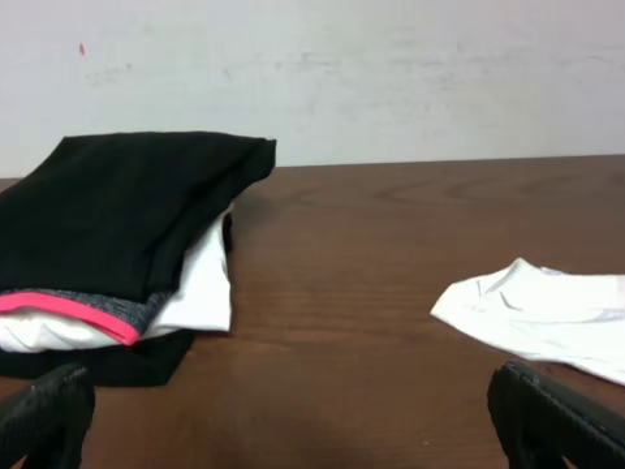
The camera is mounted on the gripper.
Quick one: lateral offset from the jaws to the white cloth located at <616, 325>? Round it. Tell me briefly.
10 inches to the right, more or less.

gripper pushed 5 inches where it points... still short of the white cloth located at <616, 325>? (yes/no)
yes

